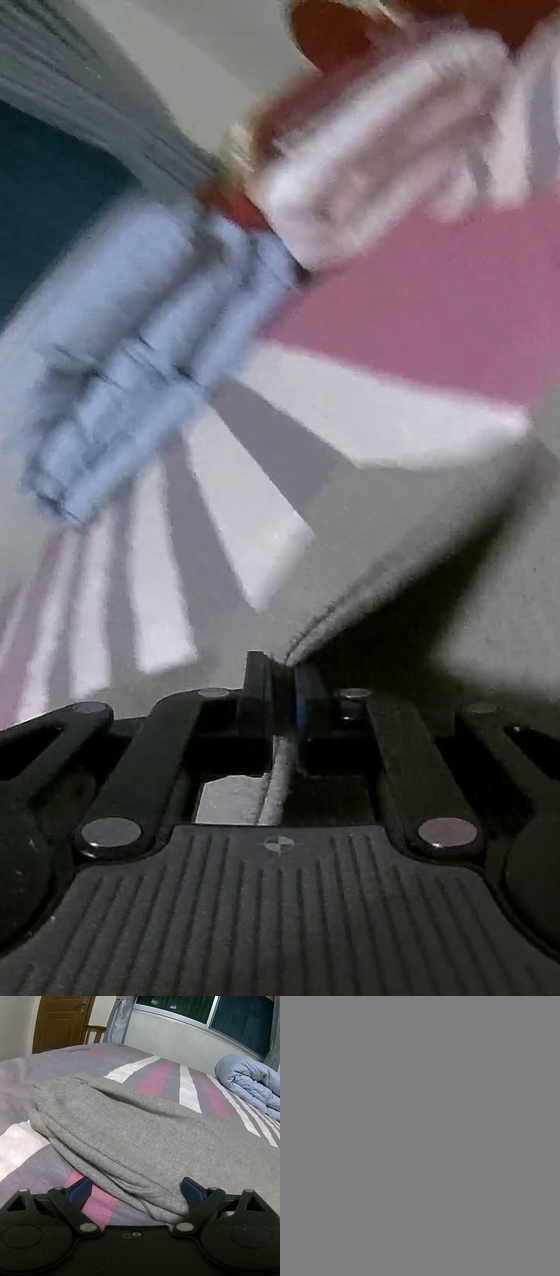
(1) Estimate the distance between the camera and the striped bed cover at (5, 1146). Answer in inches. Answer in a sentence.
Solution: I'd estimate 5.3 inches.
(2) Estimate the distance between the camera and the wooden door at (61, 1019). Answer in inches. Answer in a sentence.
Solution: I'd estimate 54.8 inches.
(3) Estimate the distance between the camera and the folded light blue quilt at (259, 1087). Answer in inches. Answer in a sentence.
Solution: I'd estimate 27.8 inches.
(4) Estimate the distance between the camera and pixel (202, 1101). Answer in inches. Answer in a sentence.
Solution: I'd estimate 16.9 inches.
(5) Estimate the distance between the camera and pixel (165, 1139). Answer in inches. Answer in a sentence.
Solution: I'd estimate 7.8 inches.
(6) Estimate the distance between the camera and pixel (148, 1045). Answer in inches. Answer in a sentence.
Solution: I'd estimate 59.0 inches.
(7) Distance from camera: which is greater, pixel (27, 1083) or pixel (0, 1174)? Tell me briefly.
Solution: pixel (27, 1083)
